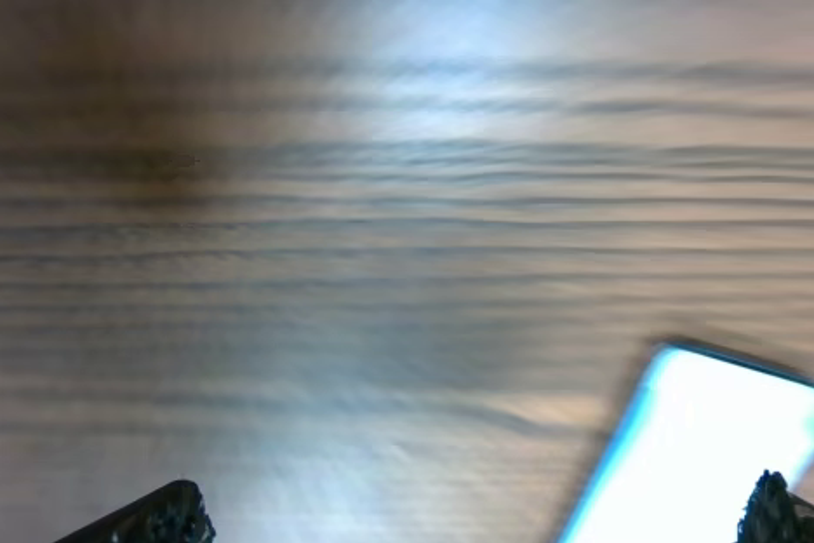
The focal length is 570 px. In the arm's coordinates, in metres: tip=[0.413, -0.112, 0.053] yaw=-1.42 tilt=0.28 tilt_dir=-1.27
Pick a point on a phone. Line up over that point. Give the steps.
Phone: at (729, 418)
Going straight down, the gripper lands at: (414, 343)
Offset right in the image ~ 0.103 m
Offset up in the image ~ -0.037 m
Image right, in the arm's axes = (cos(yaw), sin(yaw)) = (cos(-1.42), sin(-1.42)) = (0.150, -0.989)
Image up, in the arm's axes = (-sin(yaw), cos(yaw)) = (0.989, 0.150)
Move = offset right * image right + offset up * image up = 0.103 * (0.150, -0.989) + (-0.037) * (0.989, 0.150) = (-0.021, -0.107) m
New position = tip + move = (0.413, -0.112) + (-0.021, -0.107) = (0.392, -0.219) m
Length of the move = sqrt((-0.021)**2 + (-0.107)**2) = 0.109 m
Lined up already (within 0.02 m)? 0.109 >= 0.02, so no
